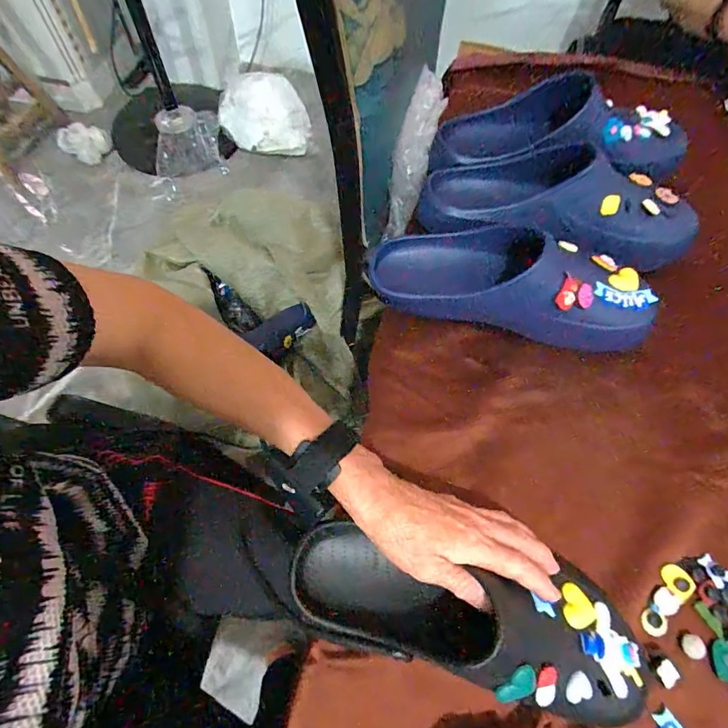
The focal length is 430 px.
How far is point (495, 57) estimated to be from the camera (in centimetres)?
68.8

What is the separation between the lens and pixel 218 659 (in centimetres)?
79.5

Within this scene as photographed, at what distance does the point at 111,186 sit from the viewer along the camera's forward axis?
130.7 cm

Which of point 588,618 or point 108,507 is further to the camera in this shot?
point 108,507

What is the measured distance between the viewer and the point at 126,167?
4.616 feet

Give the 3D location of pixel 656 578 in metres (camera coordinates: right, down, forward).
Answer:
(0.256, 0.192, 0.373)

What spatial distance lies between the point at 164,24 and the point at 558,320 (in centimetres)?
186.1

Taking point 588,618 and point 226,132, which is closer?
point 588,618

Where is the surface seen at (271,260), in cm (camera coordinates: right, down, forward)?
(-22.5, -23.9, 102.8)

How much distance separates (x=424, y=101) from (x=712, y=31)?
1.424 feet

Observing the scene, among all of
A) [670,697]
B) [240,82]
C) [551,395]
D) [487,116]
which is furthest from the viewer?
[240,82]

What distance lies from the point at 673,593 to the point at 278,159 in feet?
4.884

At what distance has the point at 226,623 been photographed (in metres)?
0.828

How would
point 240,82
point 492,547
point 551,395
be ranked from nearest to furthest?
point 492,547 < point 551,395 < point 240,82

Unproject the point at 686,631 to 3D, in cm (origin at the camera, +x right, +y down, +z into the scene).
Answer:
(27.5, 23.1, 36.0)

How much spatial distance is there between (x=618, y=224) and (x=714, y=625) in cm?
39.8

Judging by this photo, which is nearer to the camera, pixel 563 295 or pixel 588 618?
pixel 588 618

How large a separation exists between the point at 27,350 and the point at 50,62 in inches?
71.95

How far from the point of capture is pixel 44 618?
0.204m

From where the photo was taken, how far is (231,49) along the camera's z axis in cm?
167.6

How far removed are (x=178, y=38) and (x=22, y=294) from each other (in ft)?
6.202

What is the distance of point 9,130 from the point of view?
1353 millimetres

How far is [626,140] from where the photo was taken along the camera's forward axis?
0.545 metres
